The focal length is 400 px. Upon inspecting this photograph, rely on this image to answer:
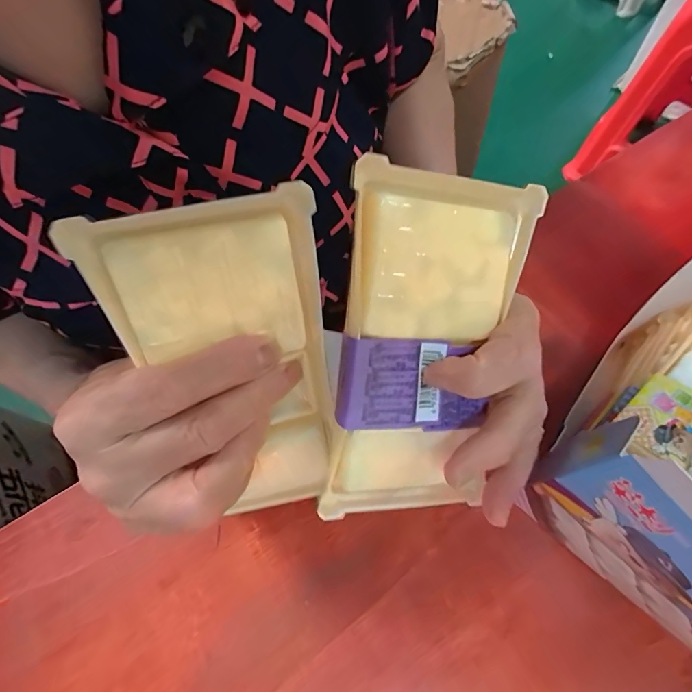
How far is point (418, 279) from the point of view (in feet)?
0.493

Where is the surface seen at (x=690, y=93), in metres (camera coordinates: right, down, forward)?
(0.957, -0.702, 1.116)

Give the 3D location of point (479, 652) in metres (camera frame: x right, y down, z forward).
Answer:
(0.071, 0.161, 0.211)

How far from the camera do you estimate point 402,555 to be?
23.4cm

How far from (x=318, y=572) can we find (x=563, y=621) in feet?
0.440

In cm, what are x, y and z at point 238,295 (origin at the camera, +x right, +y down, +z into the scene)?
(-3.9, -1.8, 14.6)

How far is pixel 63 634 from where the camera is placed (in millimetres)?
227

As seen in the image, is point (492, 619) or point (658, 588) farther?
point (492, 619)

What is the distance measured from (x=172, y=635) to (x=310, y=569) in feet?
0.269

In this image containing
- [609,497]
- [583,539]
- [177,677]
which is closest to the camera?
[609,497]

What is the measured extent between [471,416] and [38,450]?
1005 millimetres

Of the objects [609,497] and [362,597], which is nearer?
[609,497]

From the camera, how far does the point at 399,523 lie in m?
0.242

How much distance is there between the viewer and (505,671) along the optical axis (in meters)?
0.207

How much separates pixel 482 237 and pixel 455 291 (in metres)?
0.023

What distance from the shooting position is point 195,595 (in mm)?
230

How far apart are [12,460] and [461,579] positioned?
0.897 meters

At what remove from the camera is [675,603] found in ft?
0.502

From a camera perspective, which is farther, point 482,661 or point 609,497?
point 482,661

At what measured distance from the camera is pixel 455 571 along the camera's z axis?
229 millimetres

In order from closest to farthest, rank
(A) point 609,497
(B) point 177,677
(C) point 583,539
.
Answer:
1. (A) point 609,497
2. (C) point 583,539
3. (B) point 177,677

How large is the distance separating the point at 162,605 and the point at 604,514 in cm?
23.3

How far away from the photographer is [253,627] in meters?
0.223
